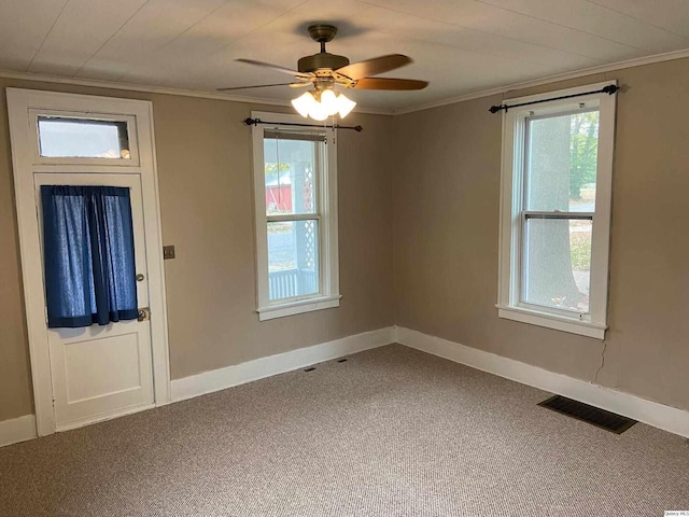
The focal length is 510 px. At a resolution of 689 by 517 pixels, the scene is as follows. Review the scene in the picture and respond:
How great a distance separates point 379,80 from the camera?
2.49m

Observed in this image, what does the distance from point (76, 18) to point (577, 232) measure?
11.0 feet

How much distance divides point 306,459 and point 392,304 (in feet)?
8.09

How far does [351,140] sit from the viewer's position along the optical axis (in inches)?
188

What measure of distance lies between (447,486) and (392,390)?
134 centimetres

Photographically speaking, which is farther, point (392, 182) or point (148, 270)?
point (392, 182)

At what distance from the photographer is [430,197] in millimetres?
4754

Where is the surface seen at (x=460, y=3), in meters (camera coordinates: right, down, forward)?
(0.48, -1.06, 2.13)

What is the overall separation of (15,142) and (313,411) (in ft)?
8.67

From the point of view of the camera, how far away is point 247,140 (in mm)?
4145

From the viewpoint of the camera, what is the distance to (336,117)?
15.1 feet

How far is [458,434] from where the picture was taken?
3.31 metres

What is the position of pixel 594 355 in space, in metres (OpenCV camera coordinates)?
(1.79, 0.70, 3.65)

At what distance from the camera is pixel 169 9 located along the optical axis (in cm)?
214

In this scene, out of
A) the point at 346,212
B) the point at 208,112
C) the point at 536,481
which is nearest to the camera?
the point at 536,481

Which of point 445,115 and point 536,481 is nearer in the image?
point 536,481

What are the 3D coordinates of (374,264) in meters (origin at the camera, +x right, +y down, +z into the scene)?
(0.30, 0.06, 5.10)

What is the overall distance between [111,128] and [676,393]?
4158 millimetres

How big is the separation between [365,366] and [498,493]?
2.06 meters

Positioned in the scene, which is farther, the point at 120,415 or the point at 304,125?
the point at 304,125

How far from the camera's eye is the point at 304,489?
2727mm

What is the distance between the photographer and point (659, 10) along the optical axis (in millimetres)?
2260

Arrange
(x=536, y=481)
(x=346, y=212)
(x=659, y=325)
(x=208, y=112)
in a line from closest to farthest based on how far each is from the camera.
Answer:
(x=536, y=481) → (x=659, y=325) → (x=208, y=112) → (x=346, y=212)
